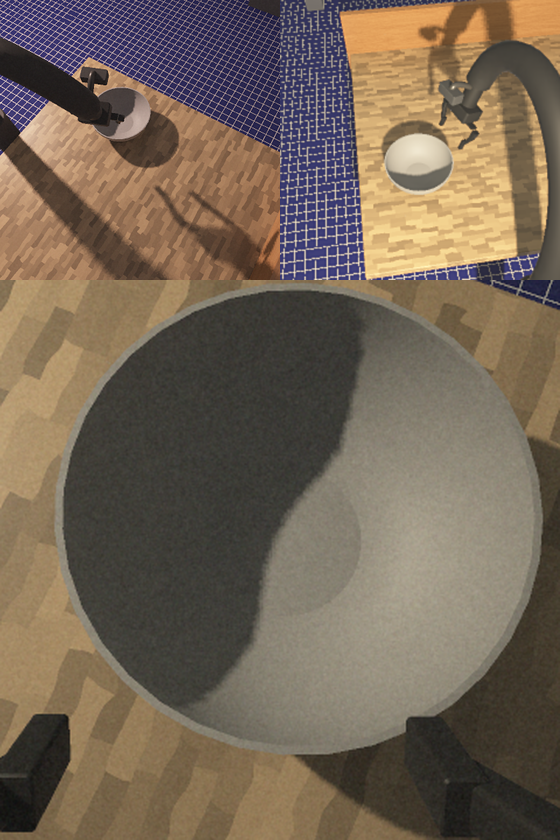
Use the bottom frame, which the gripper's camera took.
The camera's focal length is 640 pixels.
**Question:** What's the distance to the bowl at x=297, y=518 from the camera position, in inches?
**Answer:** About 12 inches

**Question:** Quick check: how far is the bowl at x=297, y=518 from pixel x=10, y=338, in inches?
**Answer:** About 7 inches

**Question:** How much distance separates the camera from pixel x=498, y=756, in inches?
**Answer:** About 12 inches

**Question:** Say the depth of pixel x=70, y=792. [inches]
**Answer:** About 11 inches

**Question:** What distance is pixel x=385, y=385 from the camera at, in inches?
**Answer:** About 11 inches

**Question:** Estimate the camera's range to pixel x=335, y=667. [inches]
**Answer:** About 11 inches

